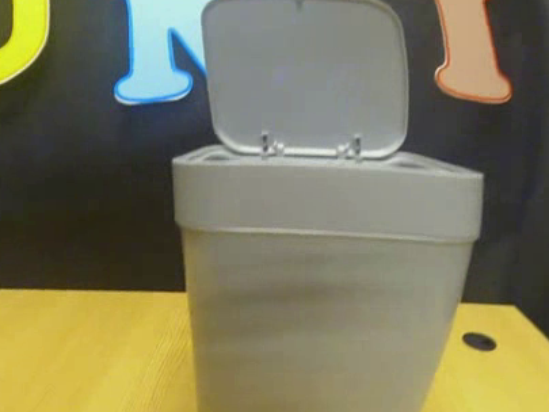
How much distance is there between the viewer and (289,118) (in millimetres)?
435

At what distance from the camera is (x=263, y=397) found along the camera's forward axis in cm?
28.8

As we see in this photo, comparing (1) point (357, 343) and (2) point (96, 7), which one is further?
(2) point (96, 7)

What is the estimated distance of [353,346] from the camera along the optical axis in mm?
282

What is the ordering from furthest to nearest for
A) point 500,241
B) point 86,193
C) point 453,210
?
point 500,241, point 86,193, point 453,210

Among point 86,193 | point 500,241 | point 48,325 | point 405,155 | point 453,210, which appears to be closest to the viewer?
point 453,210

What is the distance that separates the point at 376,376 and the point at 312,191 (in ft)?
0.512

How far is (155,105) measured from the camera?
2.067 feet

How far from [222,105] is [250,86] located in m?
0.035

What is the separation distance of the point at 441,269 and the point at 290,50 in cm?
27.1

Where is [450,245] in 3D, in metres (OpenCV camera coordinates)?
(0.115, 0.021, 0.268)

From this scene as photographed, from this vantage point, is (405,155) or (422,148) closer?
(405,155)

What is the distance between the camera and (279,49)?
1.351 feet

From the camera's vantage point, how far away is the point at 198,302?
285 mm

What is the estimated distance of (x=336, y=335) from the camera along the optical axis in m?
0.280

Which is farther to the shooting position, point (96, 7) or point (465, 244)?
point (96, 7)

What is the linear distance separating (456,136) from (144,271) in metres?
0.585

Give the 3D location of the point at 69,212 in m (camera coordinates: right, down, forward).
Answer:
(-0.330, -0.001, 0.661)

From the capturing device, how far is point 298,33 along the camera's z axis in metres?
0.406

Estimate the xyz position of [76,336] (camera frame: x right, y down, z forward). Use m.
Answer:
(-0.272, 0.199, 0.530)

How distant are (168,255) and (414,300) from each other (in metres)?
0.492

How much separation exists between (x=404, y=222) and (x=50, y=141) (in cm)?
58.2

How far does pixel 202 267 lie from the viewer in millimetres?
277
